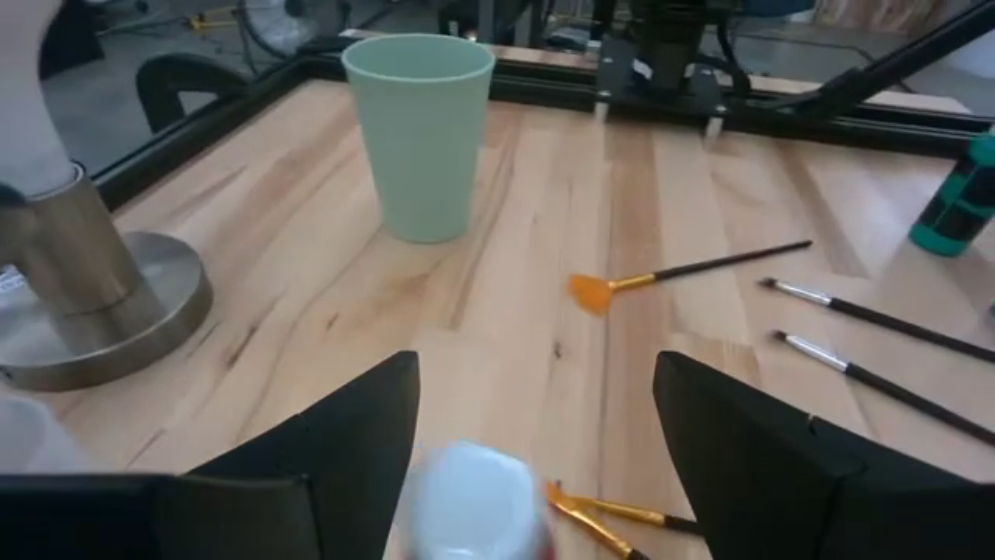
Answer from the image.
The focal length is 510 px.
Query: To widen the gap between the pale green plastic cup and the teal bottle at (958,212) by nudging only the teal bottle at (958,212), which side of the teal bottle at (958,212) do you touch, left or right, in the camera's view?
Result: left
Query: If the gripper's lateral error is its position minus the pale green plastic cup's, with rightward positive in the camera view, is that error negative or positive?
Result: positive
